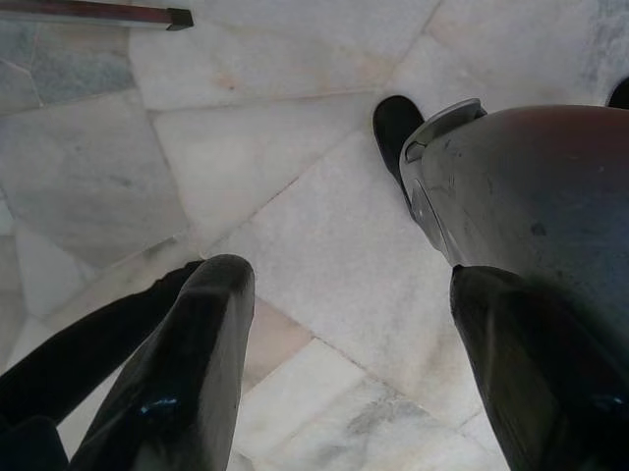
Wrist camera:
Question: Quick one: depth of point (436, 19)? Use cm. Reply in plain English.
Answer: Relative to the camera, point (436, 19) sits at a depth of 53.8 cm.

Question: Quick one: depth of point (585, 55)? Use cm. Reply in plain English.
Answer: The scene depth at point (585, 55) is 52.7 cm.

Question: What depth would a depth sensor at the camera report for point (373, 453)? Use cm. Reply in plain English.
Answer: From the lens, point (373, 453) is about 71.6 cm away.

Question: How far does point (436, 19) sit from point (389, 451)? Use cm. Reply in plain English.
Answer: A string stretched from point (389, 451) to point (436, 19) would measure 70.8 cm.

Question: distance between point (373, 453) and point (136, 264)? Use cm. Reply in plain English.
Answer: distance from point (373, 453) to point (136, 264) is roughly 54.2 cm

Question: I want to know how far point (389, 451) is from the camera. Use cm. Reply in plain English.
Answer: In camera coordinates, point (389, 451) has a depth of 71.1 cm.

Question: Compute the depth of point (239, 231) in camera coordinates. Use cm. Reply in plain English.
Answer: Seen from the camera, point (239, 231) lies at a depth of 64.5 cm.

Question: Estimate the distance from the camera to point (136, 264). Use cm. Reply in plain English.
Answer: From the viewpoint of this photo, point (136, 264) is 68.7 cm away.

